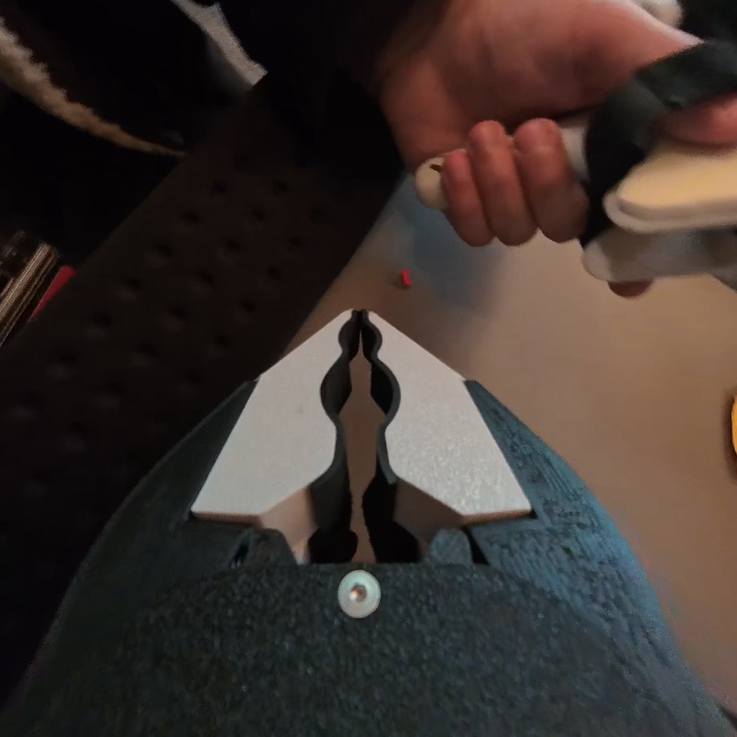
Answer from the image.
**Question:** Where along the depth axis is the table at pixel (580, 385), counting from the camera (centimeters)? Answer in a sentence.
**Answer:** The camera sees the table at pixel (580, 385) at a depth of 23.9 cm.

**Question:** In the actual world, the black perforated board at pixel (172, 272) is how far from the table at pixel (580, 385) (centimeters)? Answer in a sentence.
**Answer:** Measured point to point, the black perforated board at pixel (172, 272) and the table at pixel (580, 385) are 25.5 cm apart.

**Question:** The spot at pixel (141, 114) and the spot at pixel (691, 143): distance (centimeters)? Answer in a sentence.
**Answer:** The vector from the spot at pixel (141, 114) to the spot at pixel (691, 143) has a length of 28.5 cm.

